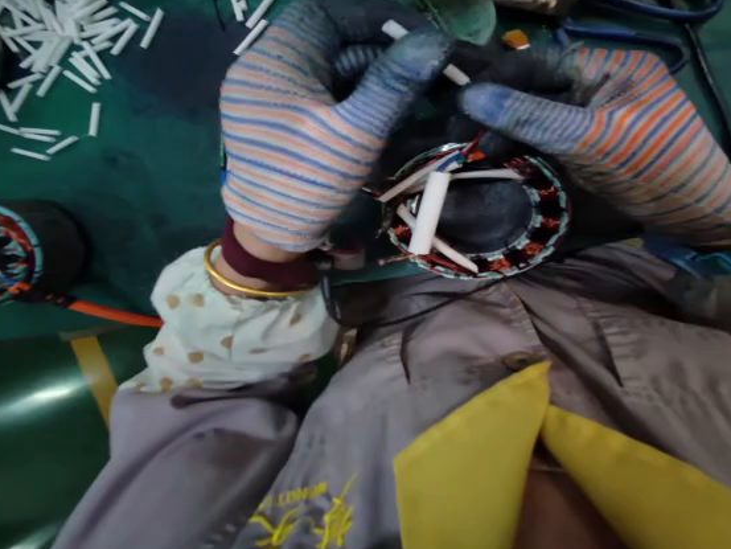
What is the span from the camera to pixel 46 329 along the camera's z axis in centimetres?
48.4

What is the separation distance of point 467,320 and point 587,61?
0.19 meters

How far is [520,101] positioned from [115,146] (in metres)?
0.37

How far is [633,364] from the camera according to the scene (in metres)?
0.21

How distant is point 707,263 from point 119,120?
45.9 centimetres

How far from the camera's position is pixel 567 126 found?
0.513 ft

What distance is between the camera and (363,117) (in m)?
0.15

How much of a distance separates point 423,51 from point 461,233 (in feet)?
0.65

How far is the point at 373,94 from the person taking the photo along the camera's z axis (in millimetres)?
149

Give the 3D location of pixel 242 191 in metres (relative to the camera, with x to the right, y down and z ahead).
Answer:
(-0.051, -0.046, 0.173)

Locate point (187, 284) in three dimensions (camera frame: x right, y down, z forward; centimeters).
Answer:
(-9.6, 0.5, 24.3)

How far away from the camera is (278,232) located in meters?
0.18

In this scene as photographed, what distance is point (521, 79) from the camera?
161 mm

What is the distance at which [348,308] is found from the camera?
51.8cm

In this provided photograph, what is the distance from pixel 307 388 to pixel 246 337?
0.364 feet

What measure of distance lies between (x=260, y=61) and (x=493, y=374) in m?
0.21

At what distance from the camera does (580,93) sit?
163 mm

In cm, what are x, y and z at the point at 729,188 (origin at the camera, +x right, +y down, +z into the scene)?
(15.8, -4.9, 16.4)
